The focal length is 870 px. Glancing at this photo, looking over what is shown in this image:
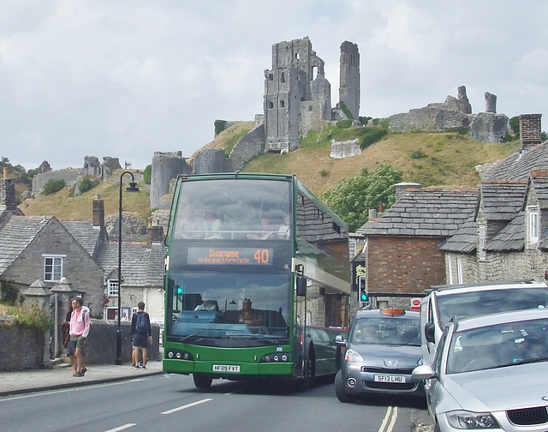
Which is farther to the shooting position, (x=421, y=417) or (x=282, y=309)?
(x=282, y=309)

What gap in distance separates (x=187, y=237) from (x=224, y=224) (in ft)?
2.61

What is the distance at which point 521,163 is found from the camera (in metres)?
31.7

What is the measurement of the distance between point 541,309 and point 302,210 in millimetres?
8114

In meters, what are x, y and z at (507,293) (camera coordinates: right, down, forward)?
(3.50, 1.16, 13.04)

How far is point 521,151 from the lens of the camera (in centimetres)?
3759

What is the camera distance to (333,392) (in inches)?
781

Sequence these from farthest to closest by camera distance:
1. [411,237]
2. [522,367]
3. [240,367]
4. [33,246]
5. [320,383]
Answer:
[33,246] > [411,237] > [320,383] > [240,367] > [522,367]

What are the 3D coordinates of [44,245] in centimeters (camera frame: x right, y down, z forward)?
(-1194, 153, 4516)

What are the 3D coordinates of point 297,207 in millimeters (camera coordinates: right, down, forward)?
(480, -183, 17703)

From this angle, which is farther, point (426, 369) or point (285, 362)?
point (285, 362)

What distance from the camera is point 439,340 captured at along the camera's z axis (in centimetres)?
1141

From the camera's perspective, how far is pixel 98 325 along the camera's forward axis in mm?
25641

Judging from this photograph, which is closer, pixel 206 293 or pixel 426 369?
pixel 426 369

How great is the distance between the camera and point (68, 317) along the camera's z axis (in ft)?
76.2

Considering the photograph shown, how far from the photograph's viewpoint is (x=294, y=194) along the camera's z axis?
57.5ft

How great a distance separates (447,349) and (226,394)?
8.45m

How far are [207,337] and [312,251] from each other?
3.32 m

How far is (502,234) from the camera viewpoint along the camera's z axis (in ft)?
85.2

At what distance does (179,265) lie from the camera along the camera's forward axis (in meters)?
17.2

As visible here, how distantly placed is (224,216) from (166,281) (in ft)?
5.68

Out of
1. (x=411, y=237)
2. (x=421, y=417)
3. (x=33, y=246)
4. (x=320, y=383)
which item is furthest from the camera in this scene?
(x=33, y=246)

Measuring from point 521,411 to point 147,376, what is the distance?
16998 millimetres
